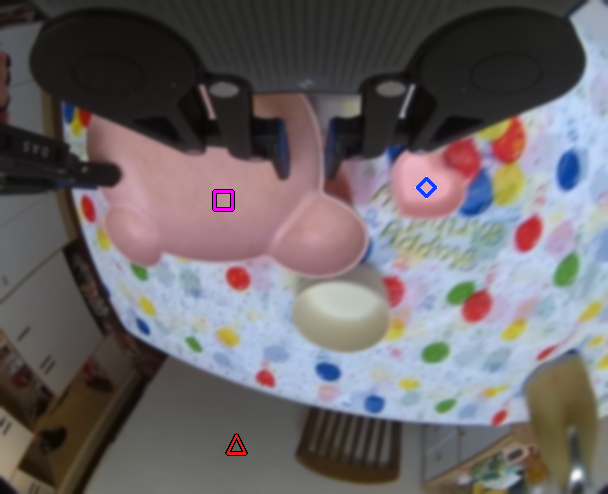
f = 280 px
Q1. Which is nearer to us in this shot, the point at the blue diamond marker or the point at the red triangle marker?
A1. the point at the blue diamond marker

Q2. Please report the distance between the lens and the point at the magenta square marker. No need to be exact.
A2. 20 cm

